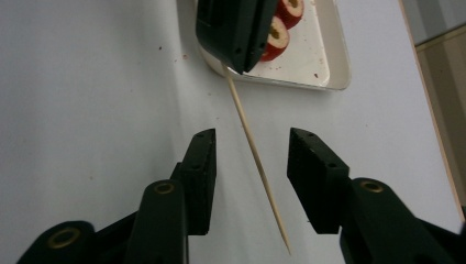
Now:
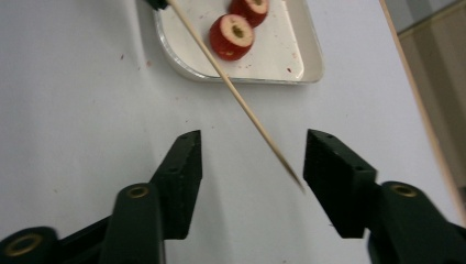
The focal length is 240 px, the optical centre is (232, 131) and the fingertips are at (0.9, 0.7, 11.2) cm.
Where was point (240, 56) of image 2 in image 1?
[273, 57]
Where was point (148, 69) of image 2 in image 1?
[184, 62]
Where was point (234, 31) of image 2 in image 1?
[271, 32]
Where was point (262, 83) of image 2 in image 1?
[290, 86]
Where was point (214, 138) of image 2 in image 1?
[242, 137]
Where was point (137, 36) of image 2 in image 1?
[176, 27]
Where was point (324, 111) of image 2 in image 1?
[345, 120]
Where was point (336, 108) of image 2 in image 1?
[357, 117]
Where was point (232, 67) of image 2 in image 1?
[263, 68]
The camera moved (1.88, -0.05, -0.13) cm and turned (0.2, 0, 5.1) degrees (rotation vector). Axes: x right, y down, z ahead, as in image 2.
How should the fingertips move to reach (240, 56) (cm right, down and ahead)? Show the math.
In image 1: (273, 57)
Lens distortion: small
Without the rotation = (273, 57) rotated by (-0.2, 0, -5.1) degrees = (266, 55)
Shift in x = 266 − 240 = 26 px
Pixels from centre = 266 − 232 = 34 px
Depth = (focal length × move right − pixels from centre × move ahead) / shift = (240 × 1.88 − 34 × (-0.13)) / 26 = (451.2 − (-4.42)) / 26 = 455.62 / 26 = 17.5 cm
Right of the camera = (x − centre x) × depth / focal length = (240 − 232) × 17.5 / 240 = 0.6 cm
Down from the camera = (y − centre y) × depth / focal length = (56 − 131) × 17.5 / 240 = -5.5 cm
From the fingertips = (right, down, depth) − fingertips = (0.6, -5.5, 17.5) − (0.9, 0.7, 11.2) = (-0.3, -6.2, 6.3) cm
Is that point where the fingertips would close? no
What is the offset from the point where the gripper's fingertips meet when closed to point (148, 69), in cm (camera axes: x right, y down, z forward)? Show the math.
In image 1: (184, 62)
Lens distortion: small
Without the rotation = (184, 62) rotated by (-0.2, 0, -5.1) degrees = (178, 67)
Shift in x = 178 − 148 = 30 px
Pixels from centre = 178 − 232 = -54 px
Depth = (focal length × move right − pixels from centre × move ahead) / shift = (240 × 1.88 − (-54) × (-0.13)) / 30 = (451.2 − 7.02) / 30 = 444.18 / 30 = 14.8 cm
Right of the camera = (x − centre x) × depth / focal length = (148 − 232) × 14.8 / 240 = -5.2 cm
Down from the camera = (y − centre y) × depth / focal length = (69 − 131) × 14.8 / 240 = -3.8 cm
From the fingertips = (right, down, depth) − fingertips = (-5.2, -3.8, 14.8) − (0.9, 0.7, 11.2) = (-6.1, -4.5, 3.6) cm
Is that point where the fingertips would close? no
